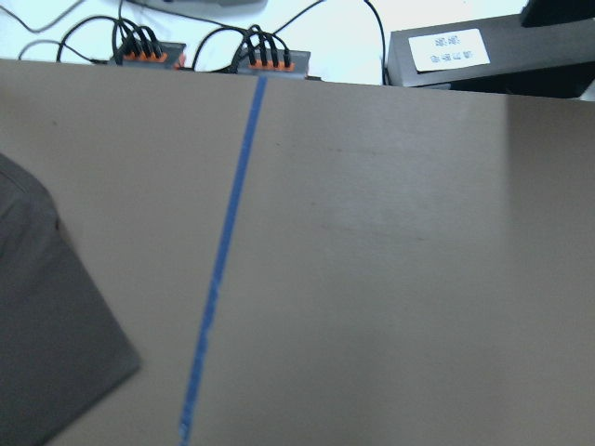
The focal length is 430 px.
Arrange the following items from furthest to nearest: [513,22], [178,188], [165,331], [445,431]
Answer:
[513,22] > [178,188] > [165,331] > [445,431]

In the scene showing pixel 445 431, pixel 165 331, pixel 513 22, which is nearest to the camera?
pixel 445 431

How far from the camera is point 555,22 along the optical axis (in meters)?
0.470

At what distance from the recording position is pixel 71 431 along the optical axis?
1.161 feet

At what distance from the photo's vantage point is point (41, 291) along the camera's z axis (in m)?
0.400

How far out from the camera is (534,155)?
15.73 inches

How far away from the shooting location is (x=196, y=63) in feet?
1.948

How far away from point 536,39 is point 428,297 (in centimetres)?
33.1

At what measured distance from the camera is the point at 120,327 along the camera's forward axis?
0.381 metres

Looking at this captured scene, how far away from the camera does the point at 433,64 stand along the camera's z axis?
1.580 ft

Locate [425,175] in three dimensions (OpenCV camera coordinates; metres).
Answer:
(0.119, -0.044, 0.403)

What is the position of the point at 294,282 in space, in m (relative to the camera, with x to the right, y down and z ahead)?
(-0.004, 0.054, 0.380)

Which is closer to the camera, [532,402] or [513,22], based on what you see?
[532,402]

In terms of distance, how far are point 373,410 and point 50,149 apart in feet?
1.342

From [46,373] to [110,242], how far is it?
0.406 ft

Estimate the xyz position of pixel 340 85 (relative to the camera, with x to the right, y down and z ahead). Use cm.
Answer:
(4.4, -14.2, 44.6)

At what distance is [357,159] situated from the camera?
41.6 centimetres

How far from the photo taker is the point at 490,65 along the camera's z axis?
1.557 ft

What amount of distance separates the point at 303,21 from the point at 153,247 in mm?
398

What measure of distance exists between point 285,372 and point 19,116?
0.400 metres

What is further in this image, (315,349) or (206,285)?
(206,285)

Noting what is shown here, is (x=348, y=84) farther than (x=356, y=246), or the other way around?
(x=348, y=84)

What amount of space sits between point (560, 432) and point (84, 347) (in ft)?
1.286
